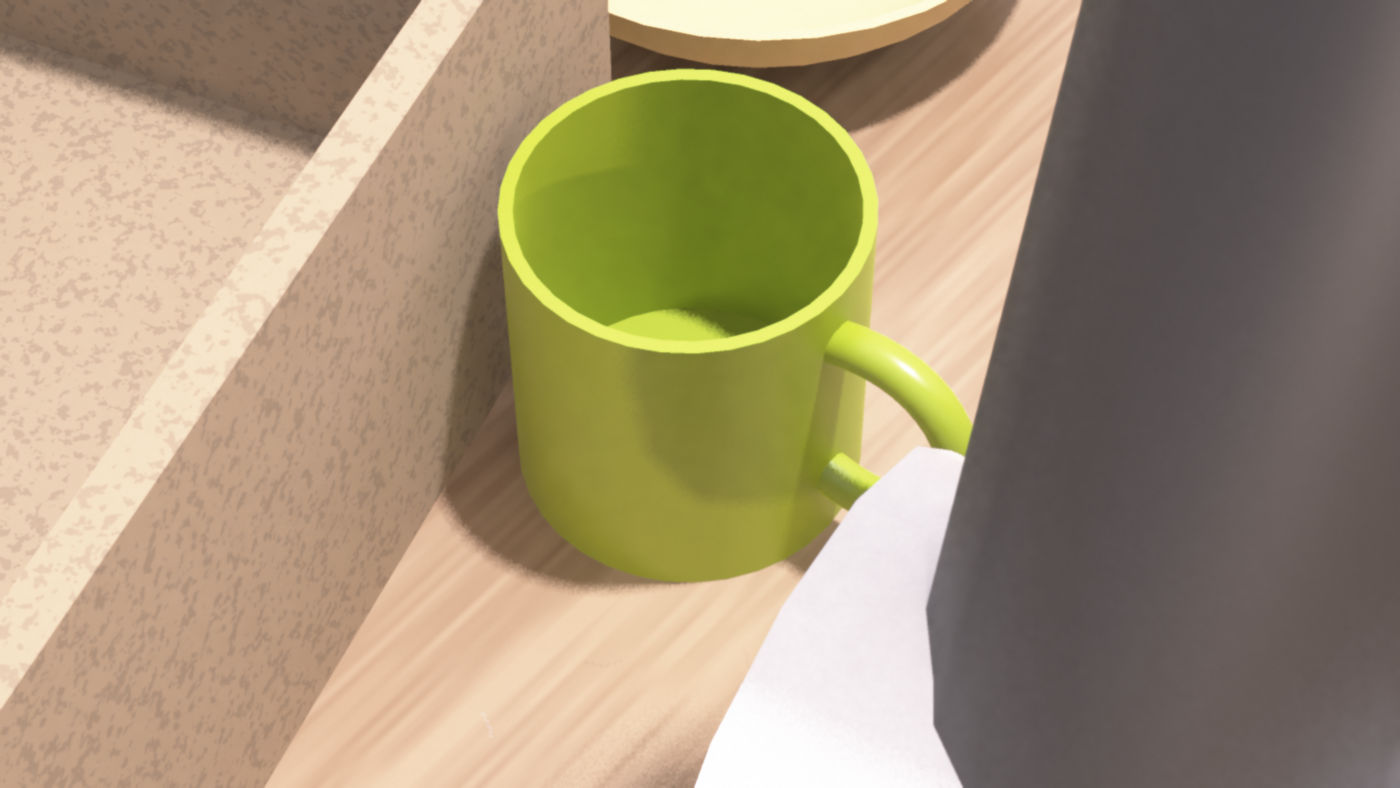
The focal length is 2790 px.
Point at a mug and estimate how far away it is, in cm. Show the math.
Location: (698, 258)
Opposite edges: (601, 86), (789, 556)
Size in pixels = √((789 - 601)² + (556 - 86)²) = 506 px
Real size ≈ 11.2 cm
Depth = focal length × real size / size in pixels = 2790 × 11.2 / 506 = 61.8 cm
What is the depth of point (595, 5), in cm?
63.1
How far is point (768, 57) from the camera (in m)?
0.679
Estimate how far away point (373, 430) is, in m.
0.584
